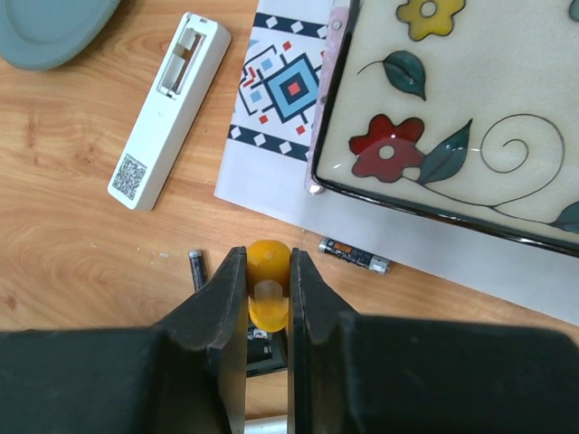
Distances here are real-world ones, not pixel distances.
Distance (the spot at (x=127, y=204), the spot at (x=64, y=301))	0.126m.
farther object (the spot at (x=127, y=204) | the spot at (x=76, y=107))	The spot at (x=76, y=107).
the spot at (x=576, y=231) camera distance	0.179m.
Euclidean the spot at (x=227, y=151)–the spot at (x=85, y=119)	0.165m.
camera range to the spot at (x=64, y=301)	0.335m.
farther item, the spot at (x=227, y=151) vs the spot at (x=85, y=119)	The spot at (x=85, y=119).
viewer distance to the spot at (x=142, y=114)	0.285m.
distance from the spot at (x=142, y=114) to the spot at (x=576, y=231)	0.274m.
